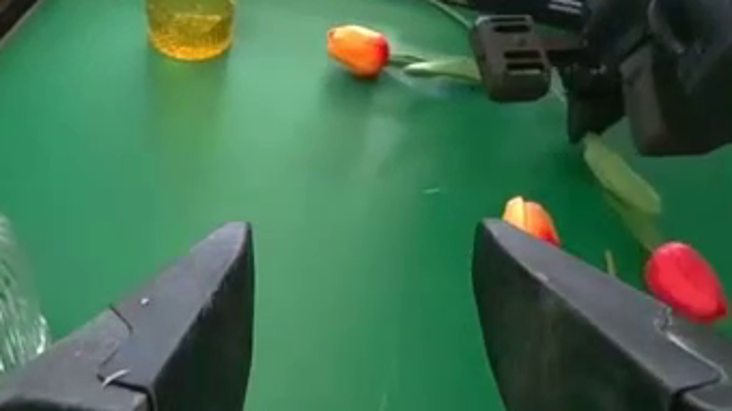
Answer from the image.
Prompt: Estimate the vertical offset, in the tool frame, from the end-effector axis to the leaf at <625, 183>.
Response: down by 0.128 metres

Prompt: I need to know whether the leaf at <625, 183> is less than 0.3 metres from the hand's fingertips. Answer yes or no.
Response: no

